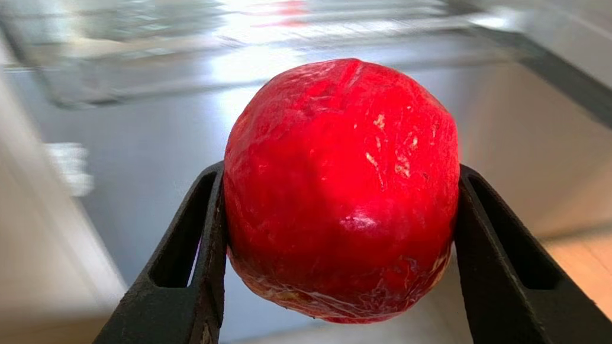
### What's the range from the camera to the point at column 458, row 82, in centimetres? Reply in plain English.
The distance between the lens and the point at column 458, row 82 is 56.5 cm.

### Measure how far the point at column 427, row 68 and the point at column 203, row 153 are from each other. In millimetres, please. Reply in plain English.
Measured point to point, the point at column 427, row 68 and the point at column 203, row 153 are 325 mm apart.

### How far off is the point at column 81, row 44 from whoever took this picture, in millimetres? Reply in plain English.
The z-distance from the camera to the point at column 81, row 44 is 424 mm.

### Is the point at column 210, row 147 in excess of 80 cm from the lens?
no

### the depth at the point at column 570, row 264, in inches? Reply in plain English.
Measured from the camera, the point at column 570, row 264 is 41.9 in away.

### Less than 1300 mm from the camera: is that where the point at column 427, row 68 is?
yes

